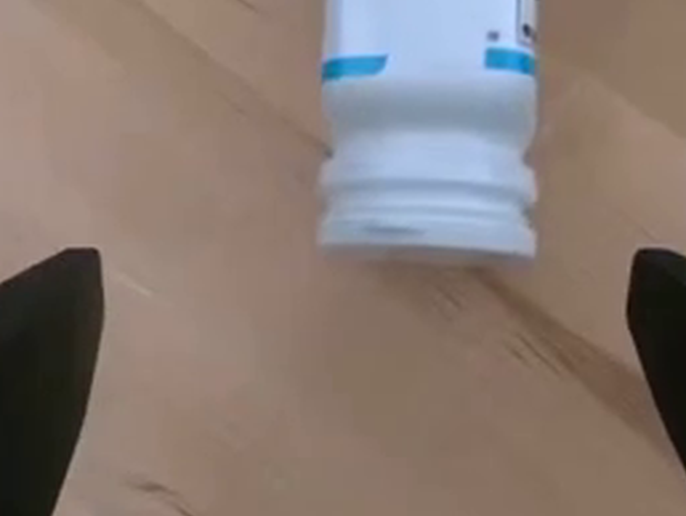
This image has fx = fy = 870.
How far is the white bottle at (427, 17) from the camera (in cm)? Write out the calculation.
True span ≈ 3.4 cm
Edge pixels: (329, 16), (536, 19)
Span in pixels = √((536 − 329)² + (19 − 16)²) = 207 px
Depth = focal length × true span ÷ span in pixels = 870 × 3.4 ÷ 207 = 14.3 cm
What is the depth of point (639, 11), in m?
0.19
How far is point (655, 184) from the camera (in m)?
0.18
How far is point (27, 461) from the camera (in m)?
0.08
